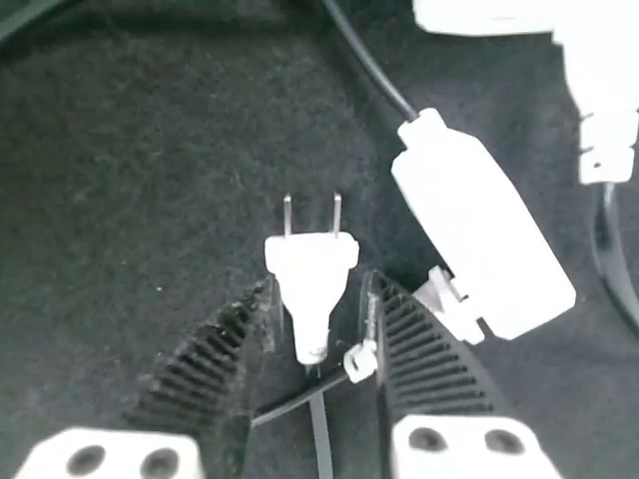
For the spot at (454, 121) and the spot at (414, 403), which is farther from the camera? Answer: the spot at (454, 121)
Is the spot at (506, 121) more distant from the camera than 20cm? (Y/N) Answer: N
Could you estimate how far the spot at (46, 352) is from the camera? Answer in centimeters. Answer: around 13cm
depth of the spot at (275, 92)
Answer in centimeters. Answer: around 11cm
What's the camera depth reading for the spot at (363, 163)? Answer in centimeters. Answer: around 12cm
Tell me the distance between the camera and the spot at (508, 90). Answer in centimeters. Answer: around 12cm
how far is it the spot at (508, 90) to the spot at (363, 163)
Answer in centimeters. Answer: around 4cm
